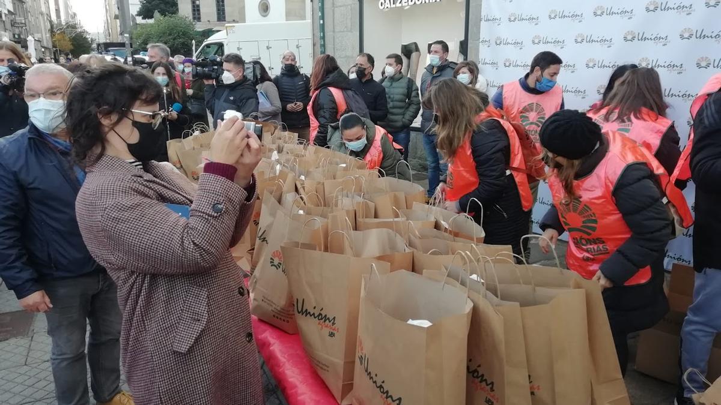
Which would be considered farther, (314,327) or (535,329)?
(314,327)

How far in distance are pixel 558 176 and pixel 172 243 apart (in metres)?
1.70

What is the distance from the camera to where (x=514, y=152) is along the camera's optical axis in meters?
3.01

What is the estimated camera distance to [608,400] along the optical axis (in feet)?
4.71

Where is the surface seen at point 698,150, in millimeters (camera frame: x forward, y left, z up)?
(2279, -1521, 235)

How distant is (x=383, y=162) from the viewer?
3871 millimetres

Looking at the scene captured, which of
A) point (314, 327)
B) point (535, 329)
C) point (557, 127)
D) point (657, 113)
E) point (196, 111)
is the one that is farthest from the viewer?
point (196, 111)

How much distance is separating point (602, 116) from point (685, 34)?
994 millimetres

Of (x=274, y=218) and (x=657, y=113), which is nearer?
(x=274, y=218)

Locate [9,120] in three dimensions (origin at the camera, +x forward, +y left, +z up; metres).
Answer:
(4.55, 3.15, 0.73)

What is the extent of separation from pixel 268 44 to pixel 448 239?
1506cm

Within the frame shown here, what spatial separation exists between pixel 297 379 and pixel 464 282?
2.41ft

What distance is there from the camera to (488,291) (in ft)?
4.81

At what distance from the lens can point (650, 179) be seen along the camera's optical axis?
2117mm

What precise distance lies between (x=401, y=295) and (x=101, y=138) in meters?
1.01

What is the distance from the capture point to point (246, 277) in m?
2.79

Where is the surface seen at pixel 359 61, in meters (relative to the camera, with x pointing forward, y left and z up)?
(6.38, 0.01, 1.78)

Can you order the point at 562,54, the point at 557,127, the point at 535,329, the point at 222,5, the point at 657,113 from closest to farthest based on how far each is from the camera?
the point at 535,329, the point at 557,127, the point at 657,113, the point at 562,54, the point at 222,5

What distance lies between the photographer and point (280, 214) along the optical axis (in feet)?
7.04

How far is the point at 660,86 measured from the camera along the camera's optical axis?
3416 millimetres

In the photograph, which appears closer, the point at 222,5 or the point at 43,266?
the point at 43,266

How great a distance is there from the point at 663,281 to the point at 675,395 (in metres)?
0.83

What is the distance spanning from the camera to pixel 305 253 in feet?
5.51
